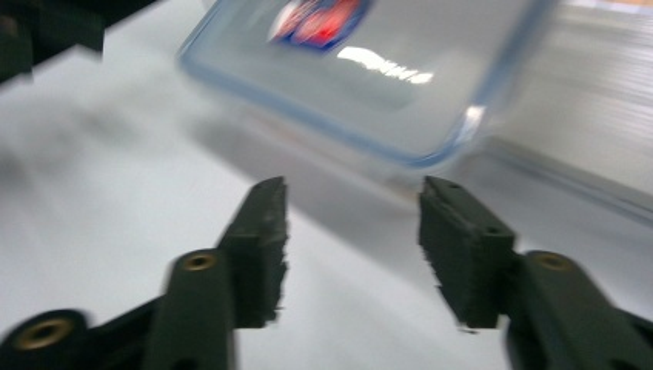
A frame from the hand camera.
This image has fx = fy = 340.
1. Taking depth into account, what's the distance between point x=160, y=216 and point x=245, y=219 in cm? A rough figure will do. Don't use digits.
seventeen centimetres
2. Find the distance between point x=245, y=219 and the camera. [cm] A rough figure will do. Don't use digits.
eight centimetres
3. Can you tell how far point x=302, y=219 is from the camera in cm? A rough figure will do. Don't use digits.
twenty centimetres
4. What distance is point x=264, y=241 from the camera at in cm? A rough figure will do. Don't use digits.
seven centimetres
5. What's the camera depth reading for point x=160, y=216 in cm? A rough figure will do. Don't use digits.
twenty-two centimetres
6. How far does point x=334, y=218 sit from point x=93, y=285 in cm? A rough figure will do. Don't use digits.
fifteen centimetres
